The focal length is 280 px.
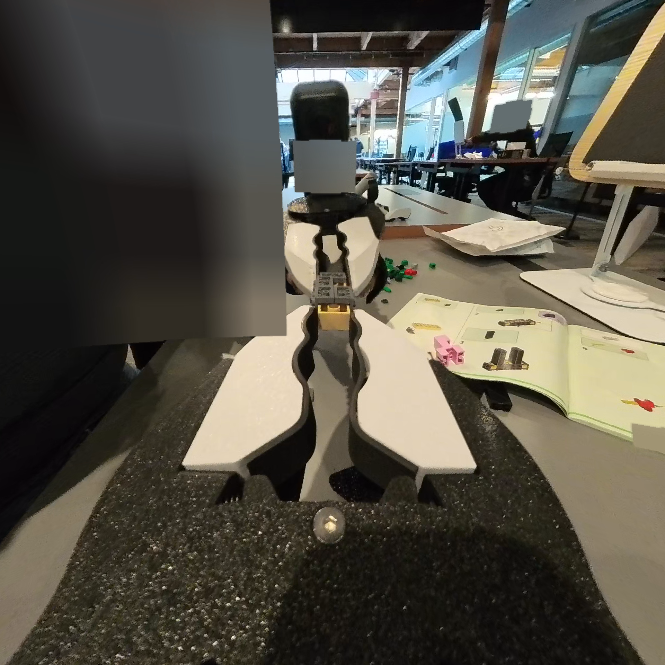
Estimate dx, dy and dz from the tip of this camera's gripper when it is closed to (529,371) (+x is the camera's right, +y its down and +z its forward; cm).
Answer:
(17.9, 4.5, 11.1)

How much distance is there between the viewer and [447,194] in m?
4.35

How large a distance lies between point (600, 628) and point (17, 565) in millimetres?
255

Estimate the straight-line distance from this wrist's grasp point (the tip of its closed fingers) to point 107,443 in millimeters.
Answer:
216

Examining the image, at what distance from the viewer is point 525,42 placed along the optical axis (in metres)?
4.69

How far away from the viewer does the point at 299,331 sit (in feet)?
0.35

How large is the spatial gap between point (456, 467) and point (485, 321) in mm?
338

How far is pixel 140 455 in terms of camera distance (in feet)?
0.21

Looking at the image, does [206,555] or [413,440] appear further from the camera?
[413,440]

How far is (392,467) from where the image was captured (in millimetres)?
66

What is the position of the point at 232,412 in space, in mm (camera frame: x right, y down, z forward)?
(-27, 22, 75)

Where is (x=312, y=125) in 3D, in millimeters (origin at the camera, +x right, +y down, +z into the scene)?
(-16, -165, 222)

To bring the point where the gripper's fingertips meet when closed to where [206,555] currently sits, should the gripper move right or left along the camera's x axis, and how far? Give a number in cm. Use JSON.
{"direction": "left", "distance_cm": 2.1}

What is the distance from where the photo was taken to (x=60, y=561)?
0.15 m

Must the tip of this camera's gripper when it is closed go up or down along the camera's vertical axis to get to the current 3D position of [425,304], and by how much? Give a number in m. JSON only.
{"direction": "up", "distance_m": 0.031}

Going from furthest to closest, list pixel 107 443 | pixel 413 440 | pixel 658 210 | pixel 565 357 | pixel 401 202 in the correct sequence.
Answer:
pixel 658 210
pixel 401 202
pixel 565 357
pixel 107 443
pixel 413 440

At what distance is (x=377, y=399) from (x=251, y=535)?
0.04 m

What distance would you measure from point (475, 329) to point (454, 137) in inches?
155.24

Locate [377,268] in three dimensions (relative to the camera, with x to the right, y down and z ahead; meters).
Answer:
(0.040, -0.057, 0.250)

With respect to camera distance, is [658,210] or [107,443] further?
[658,210]

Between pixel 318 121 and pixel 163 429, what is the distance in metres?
0.24

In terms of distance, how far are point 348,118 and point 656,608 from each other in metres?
0.35

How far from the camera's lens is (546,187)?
10.131 ft

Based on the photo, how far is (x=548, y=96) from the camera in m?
4.53

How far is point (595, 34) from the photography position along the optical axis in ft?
12.39

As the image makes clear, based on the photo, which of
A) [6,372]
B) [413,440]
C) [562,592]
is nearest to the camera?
[562,592]
